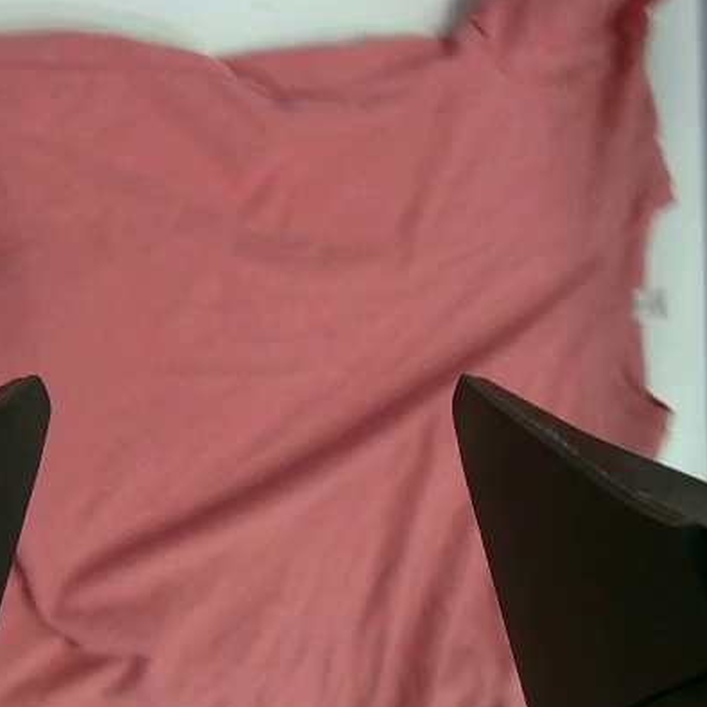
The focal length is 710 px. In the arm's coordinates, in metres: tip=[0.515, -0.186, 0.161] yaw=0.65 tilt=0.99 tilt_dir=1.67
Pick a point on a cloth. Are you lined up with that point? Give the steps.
Cloth: at (248, 259)
Going straight down, the gripper lands at: (17, 330)
Offset right in the picture ≈ 0.107 m
Offset up in the picture ≈ 0.024 m
Picture right, in the arm's axes = (cos(yaw), sin(yaw)) = (cos(0.65), sin(0.65)) = (0.796, 0.605)
Picture up, in the arm's axes = (-sin(yaw), cos(yaw)) = (-0.605, 0.796)
Move = offset right × picture right + offset up × picture up = 0.107 × (0.796, 0.605) + 0.024 × (-0.605, 0.796) = (0.071, 0.084) m
New position = tip + move = (0.515, -0.186) + (0.071, 0.084) = (0.586, -0.102) m
Distance to move = √(0.071² + 0.084²) = 0.110 m
Lined up (within 0.02 m)? 0.110 ≥ 0.02, so no
